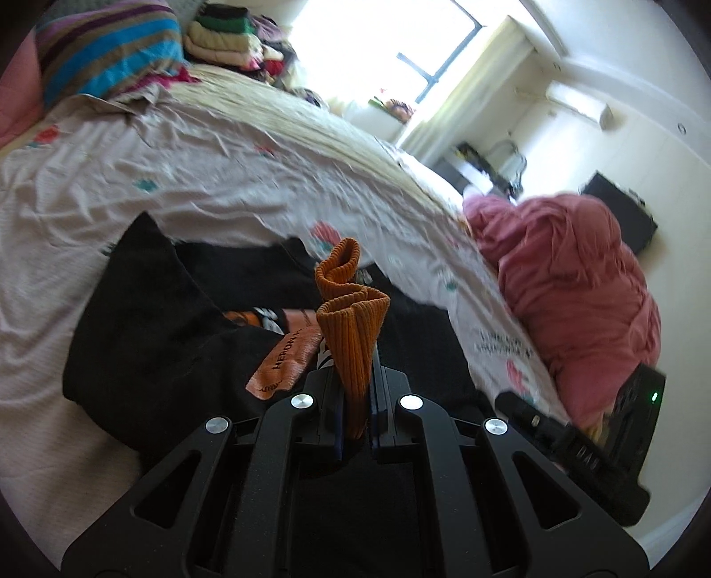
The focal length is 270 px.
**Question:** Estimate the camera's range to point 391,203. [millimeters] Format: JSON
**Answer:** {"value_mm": 704}

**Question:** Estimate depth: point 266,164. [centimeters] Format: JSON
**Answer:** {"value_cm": 47.4}

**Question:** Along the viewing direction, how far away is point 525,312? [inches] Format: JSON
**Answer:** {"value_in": 27.0}

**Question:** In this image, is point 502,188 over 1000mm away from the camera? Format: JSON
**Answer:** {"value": true}

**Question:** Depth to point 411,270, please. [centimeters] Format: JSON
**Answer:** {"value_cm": 51.8}

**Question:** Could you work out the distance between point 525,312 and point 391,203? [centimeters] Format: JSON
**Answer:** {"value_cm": 49.8}

